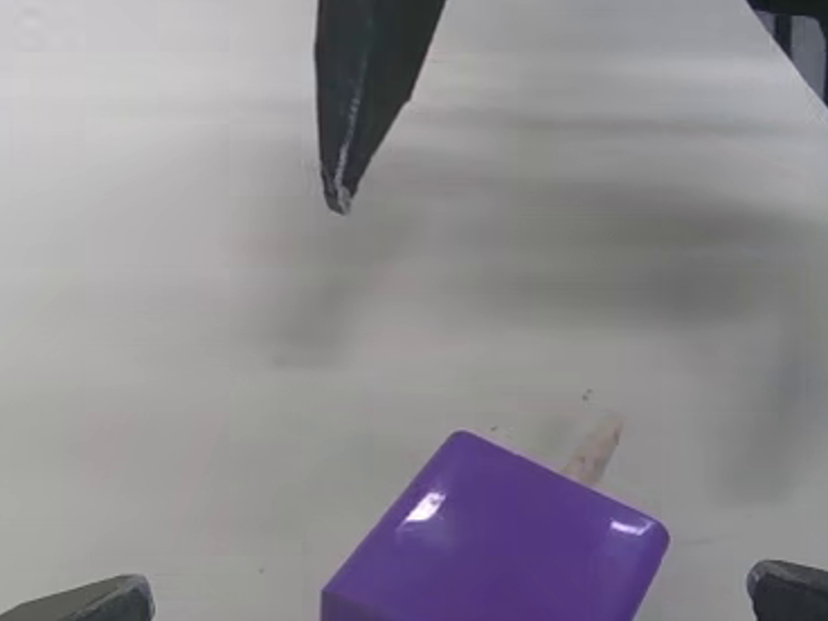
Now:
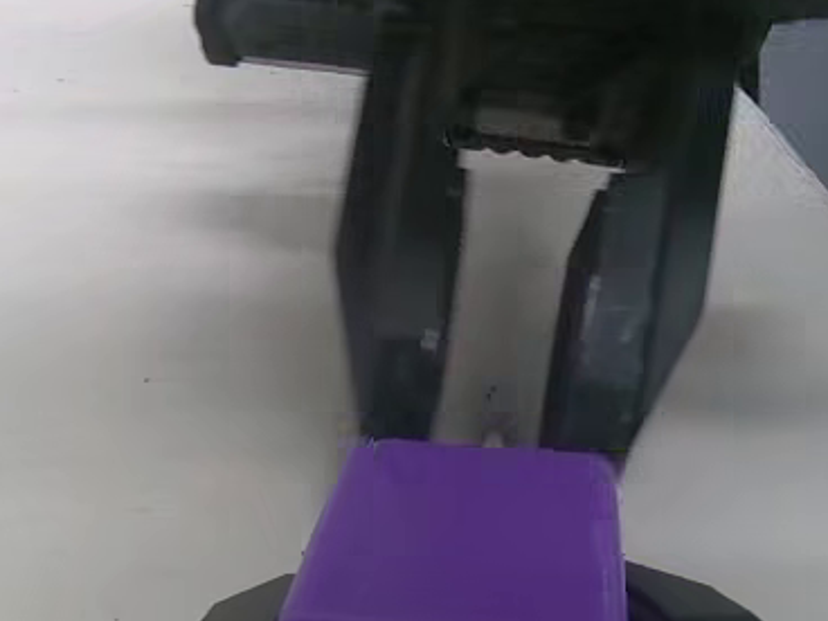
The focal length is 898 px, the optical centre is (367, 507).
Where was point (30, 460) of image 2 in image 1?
[164, 422]
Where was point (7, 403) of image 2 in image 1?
[143, 370]
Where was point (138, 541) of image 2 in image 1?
[262, 501]
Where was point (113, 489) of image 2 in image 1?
[239, 453]
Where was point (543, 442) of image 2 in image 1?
moved
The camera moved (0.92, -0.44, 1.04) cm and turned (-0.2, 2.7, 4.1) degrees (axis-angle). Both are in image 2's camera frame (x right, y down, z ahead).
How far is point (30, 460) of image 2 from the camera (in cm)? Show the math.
Match in image 1: (164, 422)
Lens distortion: small
Corrected for the turn = (164, 422) rotated by (0.2, -2.7, -4.1) degrees = (113, 434)
Parallax in x = 113 - 30 = 83 px
Pixels from centre = 113 - 367 = -254 px
Depth = (focal length * move right - pixels from centre * move ahead) / parallax = (898 * 0.92 - (-254) * 1.04) / 83 = (826.16 - (-264.16)) / 83 = 1090.32 / 83 = 13.1 cm
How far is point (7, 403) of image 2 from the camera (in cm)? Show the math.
Match in image 1: (143, 370)
Lens distortion: small
Corrected for the turn = (143, 370) rotated by (0.2, -2.7, -4.1) degrees = (88, 383)
Parallax in x = 88 - 7 = 81 px
Pixels from centre = 88 - 367 = -279 px
Depth = (focal length * move right - pixels from centre * move ahead) / parallax = (898 * 0.92 - (-279) * 1.04) / 81 = (826.16 - (-290.16)) / 81 = 1116.32 / 81 = 13.8 cm
